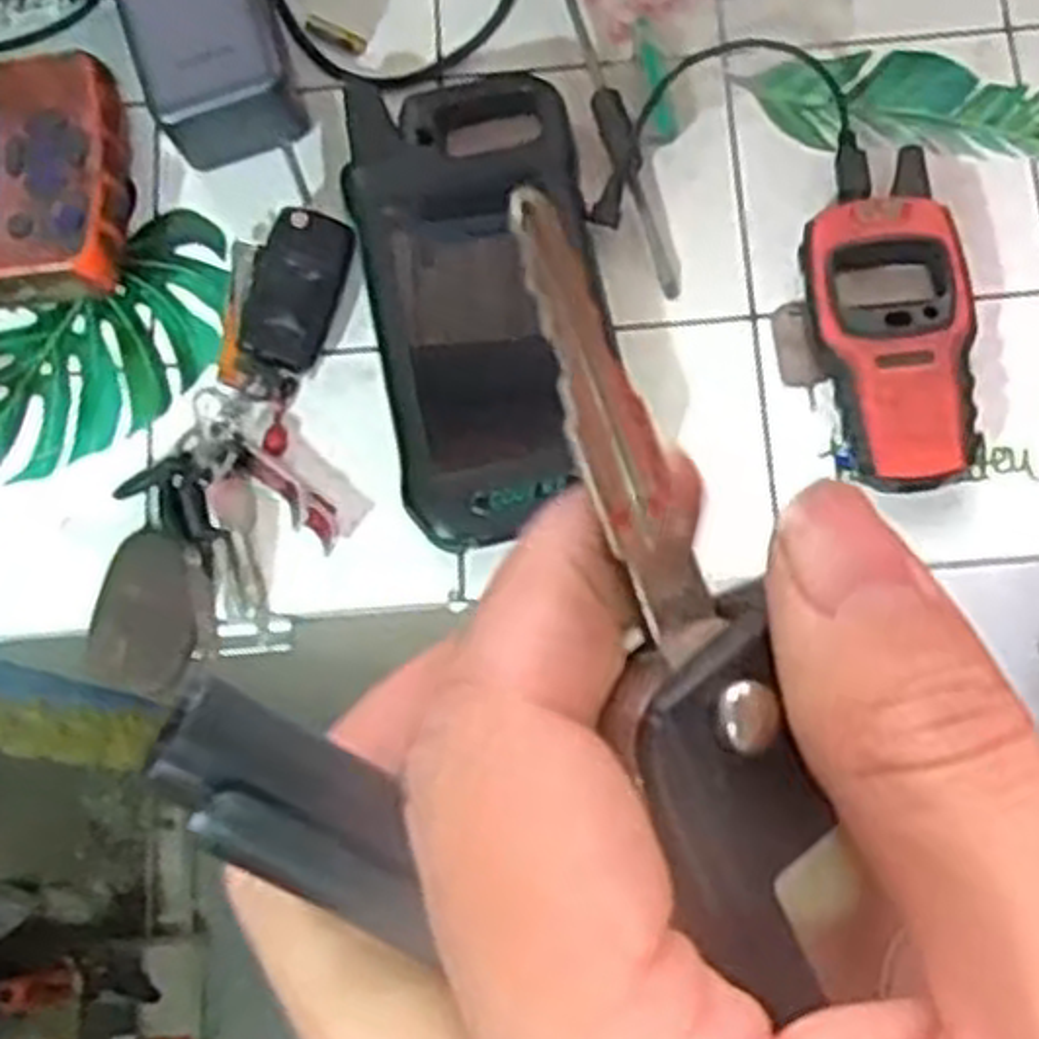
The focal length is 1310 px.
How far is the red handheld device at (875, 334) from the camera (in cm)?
49.6
